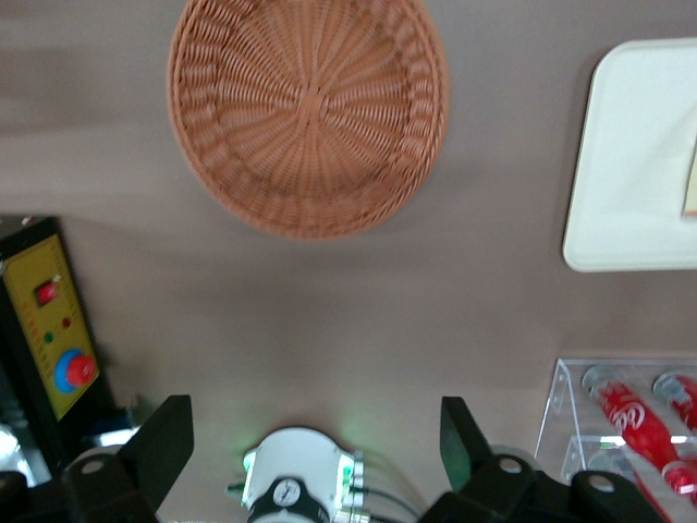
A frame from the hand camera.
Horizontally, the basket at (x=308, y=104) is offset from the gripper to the left.
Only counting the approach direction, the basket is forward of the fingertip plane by 348mm.
